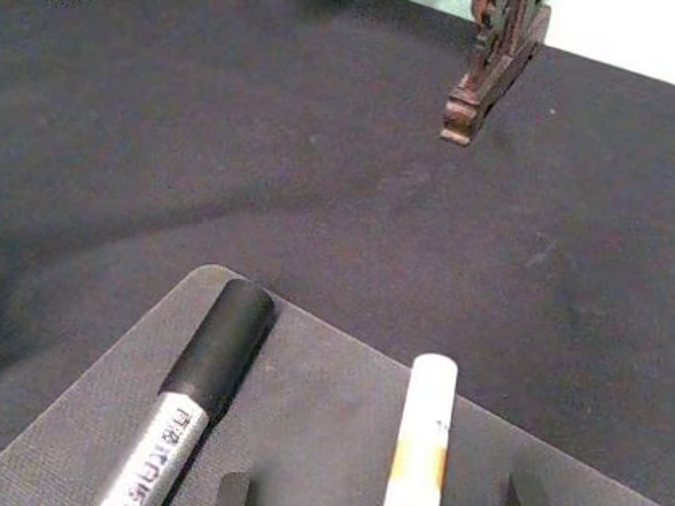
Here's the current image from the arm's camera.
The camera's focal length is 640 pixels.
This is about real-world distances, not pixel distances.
range the spot at x=447, y=402 to the spot at x=239, y=297: 2.9 inches
Euclidean the spot at x=669, y=289–the spot at x=13, y=23: 13.9 inches
closer one (the spot at x=556, y=448, the spot at x=669, y=289): the spot at x=556, y=448
